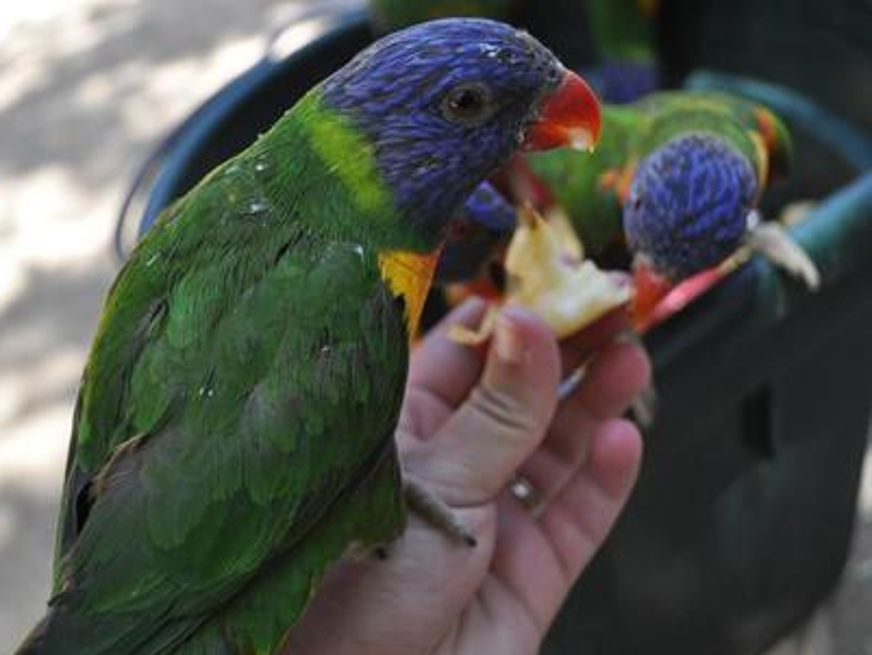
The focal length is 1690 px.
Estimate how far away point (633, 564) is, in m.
0.52
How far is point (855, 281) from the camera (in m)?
0.48
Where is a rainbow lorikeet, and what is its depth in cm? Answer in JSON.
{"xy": [277, 351], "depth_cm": 40.8}
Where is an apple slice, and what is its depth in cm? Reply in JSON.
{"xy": [551, 281], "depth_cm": 49.9}
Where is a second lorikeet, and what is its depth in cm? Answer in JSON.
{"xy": [677, 194], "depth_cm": 50.2}
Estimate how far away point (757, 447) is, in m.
0.52
